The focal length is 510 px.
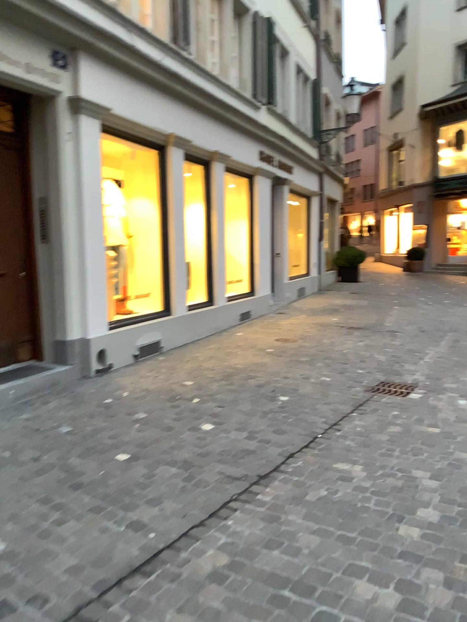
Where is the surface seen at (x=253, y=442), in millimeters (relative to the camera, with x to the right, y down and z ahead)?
(143, 969, 3594)

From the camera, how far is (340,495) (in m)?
2.79

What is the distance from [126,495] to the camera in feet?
9.27

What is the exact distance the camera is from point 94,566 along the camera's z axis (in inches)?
87.4

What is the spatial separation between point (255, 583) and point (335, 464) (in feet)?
4.13

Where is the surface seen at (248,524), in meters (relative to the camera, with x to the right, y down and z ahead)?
(0.08, 1.09, 2.53)

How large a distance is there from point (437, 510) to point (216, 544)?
1.12 m

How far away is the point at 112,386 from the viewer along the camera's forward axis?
4867 mm

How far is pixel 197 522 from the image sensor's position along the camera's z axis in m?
2.57

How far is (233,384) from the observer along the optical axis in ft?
16.4

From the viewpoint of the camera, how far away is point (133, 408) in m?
4.26

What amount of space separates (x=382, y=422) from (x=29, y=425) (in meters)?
2.67

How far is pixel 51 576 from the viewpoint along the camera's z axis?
84.8 inches

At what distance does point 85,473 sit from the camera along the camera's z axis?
10.1 feet

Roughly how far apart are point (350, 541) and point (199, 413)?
201 centimetres

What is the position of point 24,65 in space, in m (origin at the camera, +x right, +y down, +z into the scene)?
(-1.75, -2.01, 4.31)
